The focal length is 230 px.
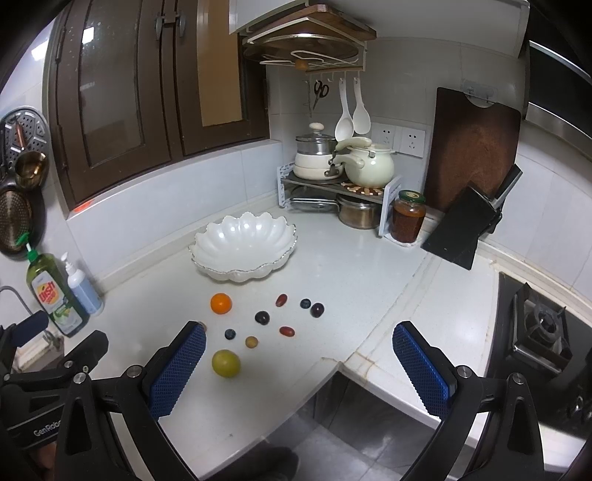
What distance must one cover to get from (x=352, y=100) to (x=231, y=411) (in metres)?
0.838

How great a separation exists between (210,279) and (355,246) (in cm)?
40.4

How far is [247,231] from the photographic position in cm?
67.0

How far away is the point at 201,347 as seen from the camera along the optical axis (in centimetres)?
9.9

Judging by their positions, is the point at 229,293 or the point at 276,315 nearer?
the point at 276,315

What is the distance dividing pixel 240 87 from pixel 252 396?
892 mm

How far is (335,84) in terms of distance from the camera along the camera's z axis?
1.908 feet

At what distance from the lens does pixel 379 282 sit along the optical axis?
513mm

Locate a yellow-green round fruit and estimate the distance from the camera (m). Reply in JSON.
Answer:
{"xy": [225, 363], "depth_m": 0.321}

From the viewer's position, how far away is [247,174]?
0.745 m

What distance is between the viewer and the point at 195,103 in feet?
1.788

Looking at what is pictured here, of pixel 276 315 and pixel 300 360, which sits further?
pixel 276 315

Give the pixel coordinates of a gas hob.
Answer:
[543,329]

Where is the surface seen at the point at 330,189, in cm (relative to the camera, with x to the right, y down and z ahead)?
(9.7, -19.8, 67.8)

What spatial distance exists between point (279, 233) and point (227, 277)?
0.220 m

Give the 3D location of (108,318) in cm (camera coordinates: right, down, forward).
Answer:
(-48.8, 16.4, 41.2)

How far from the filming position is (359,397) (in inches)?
16.47

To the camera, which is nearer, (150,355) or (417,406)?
(417,406)

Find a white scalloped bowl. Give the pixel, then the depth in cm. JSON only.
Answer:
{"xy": [242, 242], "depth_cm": 64.9}

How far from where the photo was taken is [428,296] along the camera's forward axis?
1.522 ft
